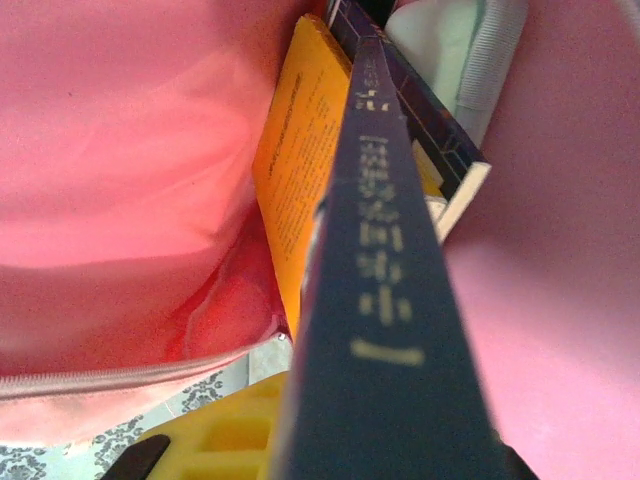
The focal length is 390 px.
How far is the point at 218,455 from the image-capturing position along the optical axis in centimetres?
5.9

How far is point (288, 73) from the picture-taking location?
0.213 metres

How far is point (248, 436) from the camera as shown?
72mm

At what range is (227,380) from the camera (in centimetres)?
72.0

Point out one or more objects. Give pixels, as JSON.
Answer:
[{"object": "orange book", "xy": [295, 170]}]

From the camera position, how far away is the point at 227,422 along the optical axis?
69 millimetres

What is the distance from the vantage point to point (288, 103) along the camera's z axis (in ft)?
0.703
